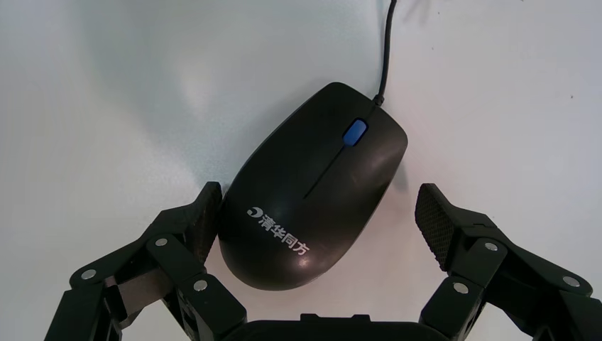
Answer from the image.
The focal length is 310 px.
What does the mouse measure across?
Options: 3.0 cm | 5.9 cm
5.9 cm
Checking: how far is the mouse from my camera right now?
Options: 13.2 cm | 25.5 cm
13.2 cm
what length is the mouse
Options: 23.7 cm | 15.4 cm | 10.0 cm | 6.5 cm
10.0 cm
